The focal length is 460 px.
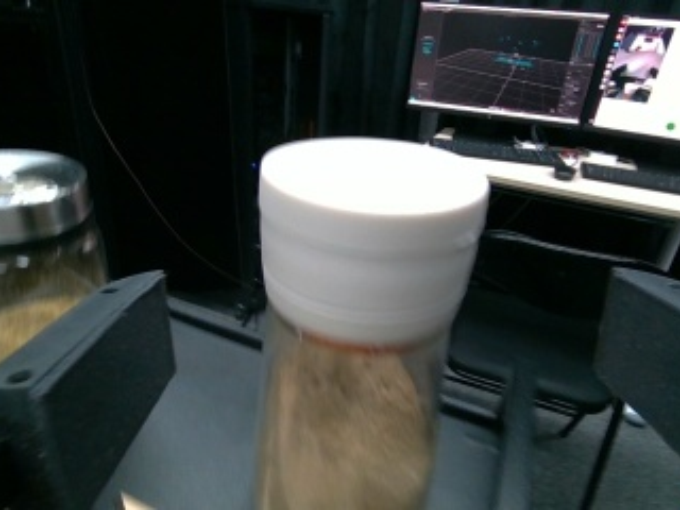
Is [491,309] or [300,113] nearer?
[491,309]

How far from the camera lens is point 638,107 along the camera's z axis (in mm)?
1759

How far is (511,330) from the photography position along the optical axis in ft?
3.755

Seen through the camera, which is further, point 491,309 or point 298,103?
point 298,103

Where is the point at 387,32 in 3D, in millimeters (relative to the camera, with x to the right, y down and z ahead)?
(212, -982, 2035)

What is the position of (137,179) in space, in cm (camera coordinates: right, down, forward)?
(-62.3, -23.2, 141.7)

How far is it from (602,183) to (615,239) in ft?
2.125

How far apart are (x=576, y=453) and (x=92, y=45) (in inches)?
71.98

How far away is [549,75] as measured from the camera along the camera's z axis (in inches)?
72.22

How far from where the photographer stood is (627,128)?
1800mm

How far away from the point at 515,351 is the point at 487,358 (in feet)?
0.265

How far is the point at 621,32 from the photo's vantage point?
168.9 cm

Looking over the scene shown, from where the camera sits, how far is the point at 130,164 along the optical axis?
54.86 inches

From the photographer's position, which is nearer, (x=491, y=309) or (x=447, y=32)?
(x=491, y=309)

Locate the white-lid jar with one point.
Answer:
[366, 319]

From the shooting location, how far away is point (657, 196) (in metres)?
1.523

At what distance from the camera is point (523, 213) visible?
2.199 m

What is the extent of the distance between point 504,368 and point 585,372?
0.623 ft
